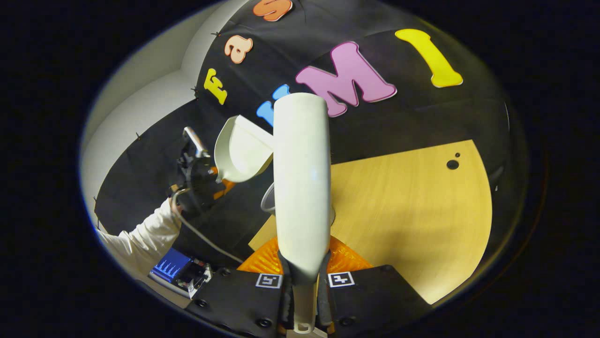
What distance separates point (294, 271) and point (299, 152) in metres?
0.092

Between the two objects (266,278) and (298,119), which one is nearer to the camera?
(266,278)

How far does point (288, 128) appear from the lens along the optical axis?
8.4cm

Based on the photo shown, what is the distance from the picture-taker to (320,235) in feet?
0.281

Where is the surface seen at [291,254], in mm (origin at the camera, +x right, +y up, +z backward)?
(-7, -61, -86)

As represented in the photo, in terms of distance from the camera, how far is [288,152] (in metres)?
0.084

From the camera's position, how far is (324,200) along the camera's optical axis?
86mm

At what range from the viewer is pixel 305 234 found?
8.4cm

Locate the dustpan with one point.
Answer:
(241,150)

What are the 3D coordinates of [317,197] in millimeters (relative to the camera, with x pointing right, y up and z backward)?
(9, -16, -84)

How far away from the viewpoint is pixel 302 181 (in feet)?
0.273

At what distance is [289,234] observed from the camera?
3.37 inches

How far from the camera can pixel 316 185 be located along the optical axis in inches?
3.32

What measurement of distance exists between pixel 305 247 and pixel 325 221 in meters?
0.023

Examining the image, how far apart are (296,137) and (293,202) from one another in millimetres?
41

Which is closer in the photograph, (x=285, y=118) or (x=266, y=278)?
(x=266, y=278)

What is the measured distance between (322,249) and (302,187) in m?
0.049
